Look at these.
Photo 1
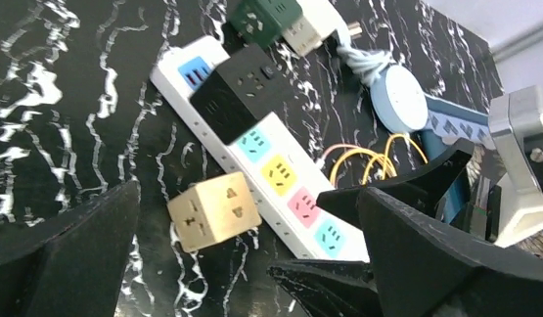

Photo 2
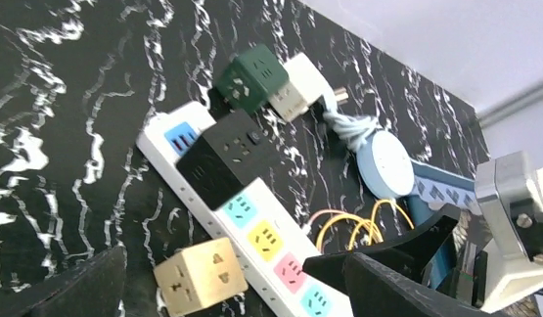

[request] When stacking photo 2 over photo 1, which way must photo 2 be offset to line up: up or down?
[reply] Up
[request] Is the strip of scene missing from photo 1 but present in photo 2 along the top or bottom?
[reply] Top
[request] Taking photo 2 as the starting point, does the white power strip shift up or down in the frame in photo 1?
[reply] Up
